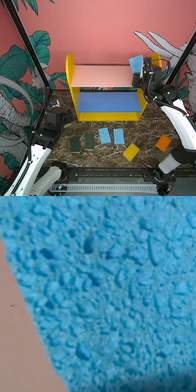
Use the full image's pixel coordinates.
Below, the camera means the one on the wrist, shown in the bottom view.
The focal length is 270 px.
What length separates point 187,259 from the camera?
70 millimetres

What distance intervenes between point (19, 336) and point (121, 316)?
13.1 cm

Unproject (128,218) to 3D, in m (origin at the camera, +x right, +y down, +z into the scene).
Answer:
(0.008, -0.018, 0.069)

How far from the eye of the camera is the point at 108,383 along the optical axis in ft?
0.258

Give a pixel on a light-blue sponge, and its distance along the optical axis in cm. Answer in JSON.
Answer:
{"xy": [122, 247], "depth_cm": 7.0}

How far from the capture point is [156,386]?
78 mm

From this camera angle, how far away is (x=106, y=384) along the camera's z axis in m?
0.079

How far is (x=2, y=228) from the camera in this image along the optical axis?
2.85 inches

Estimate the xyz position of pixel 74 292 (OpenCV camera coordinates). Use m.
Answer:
(-0.005, -0.001, 0.074)

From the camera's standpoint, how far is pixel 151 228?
0.069 m

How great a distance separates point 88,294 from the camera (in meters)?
0.074

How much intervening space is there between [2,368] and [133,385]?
122 millimetres

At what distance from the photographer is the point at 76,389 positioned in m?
0.080
